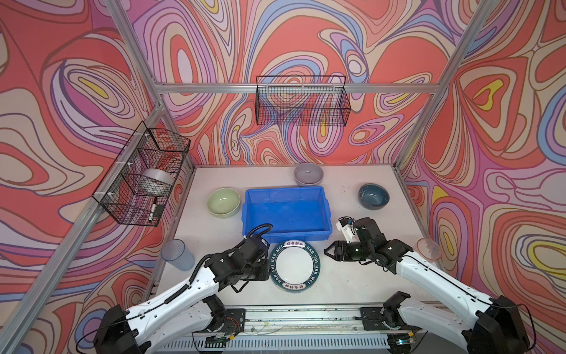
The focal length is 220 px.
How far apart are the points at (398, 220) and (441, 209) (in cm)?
17.8
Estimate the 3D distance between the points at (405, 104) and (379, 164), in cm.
37.3
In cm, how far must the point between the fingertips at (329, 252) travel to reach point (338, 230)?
10.0
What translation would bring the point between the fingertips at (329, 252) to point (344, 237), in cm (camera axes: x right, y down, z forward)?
3.8, -7.3, -7.0
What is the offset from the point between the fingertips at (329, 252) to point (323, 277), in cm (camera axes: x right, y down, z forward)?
-1.4, 10.8, 3.9
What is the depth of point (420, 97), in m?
0.99
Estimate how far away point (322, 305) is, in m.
0.79
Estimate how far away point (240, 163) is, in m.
1.27
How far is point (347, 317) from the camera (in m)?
0.77
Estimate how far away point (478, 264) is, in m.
0.76
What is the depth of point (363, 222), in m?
0.66
